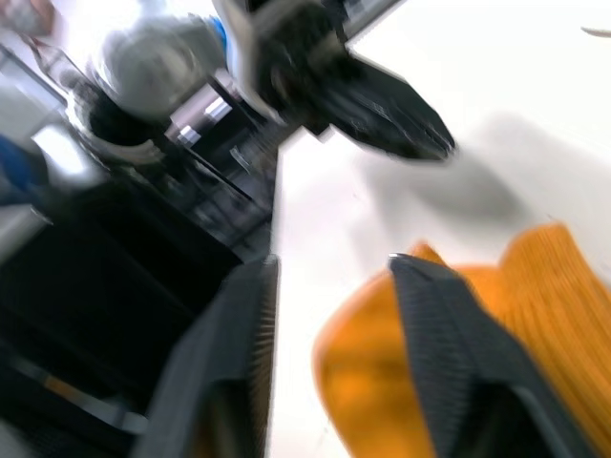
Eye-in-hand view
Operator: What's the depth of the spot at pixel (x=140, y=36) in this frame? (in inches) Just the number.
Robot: 8.5
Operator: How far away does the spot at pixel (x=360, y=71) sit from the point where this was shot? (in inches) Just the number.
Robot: 6.4
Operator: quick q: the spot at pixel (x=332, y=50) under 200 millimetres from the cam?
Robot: Yes
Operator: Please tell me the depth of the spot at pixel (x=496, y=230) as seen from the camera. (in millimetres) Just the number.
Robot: 173
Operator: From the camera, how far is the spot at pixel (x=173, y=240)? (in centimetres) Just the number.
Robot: 85.9
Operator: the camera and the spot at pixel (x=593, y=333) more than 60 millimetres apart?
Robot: Yes
